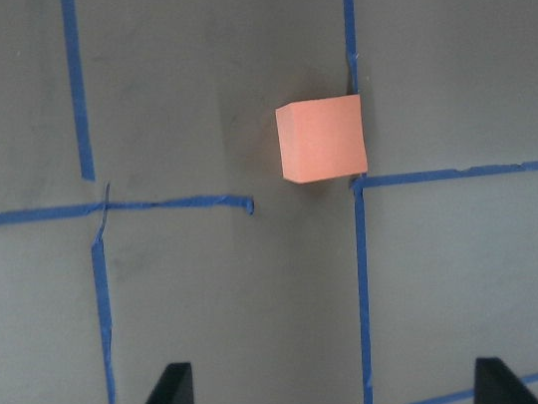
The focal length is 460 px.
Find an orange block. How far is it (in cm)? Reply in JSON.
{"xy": [321, 142], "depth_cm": 36.5}
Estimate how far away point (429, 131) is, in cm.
45.4
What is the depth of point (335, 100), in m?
0.36
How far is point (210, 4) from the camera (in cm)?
38.9
